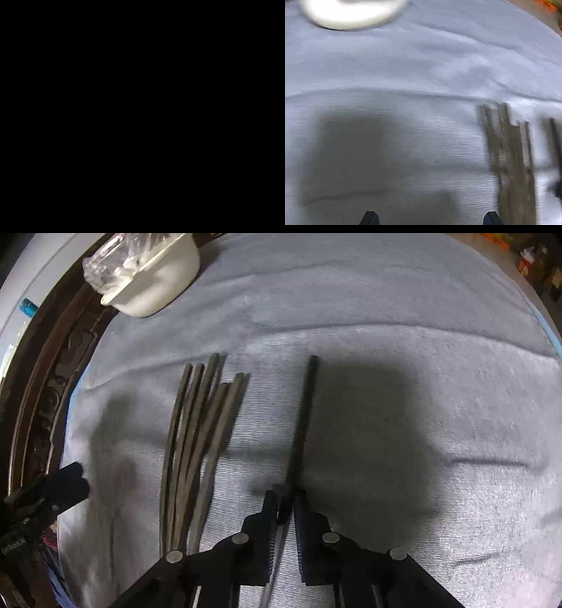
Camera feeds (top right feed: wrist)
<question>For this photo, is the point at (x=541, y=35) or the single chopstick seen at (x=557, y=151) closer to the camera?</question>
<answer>single chopstick seen at (x=557, y=151)</answer>
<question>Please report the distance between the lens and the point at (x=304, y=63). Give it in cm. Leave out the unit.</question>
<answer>20.2</answer>
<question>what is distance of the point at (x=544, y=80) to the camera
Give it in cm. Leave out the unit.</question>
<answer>28.9</answer>
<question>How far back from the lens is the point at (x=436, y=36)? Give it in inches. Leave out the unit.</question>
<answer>10.7</answer>
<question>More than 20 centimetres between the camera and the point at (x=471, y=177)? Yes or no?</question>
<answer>no</answer>
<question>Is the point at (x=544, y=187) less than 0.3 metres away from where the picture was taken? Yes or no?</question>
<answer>yes</answer>
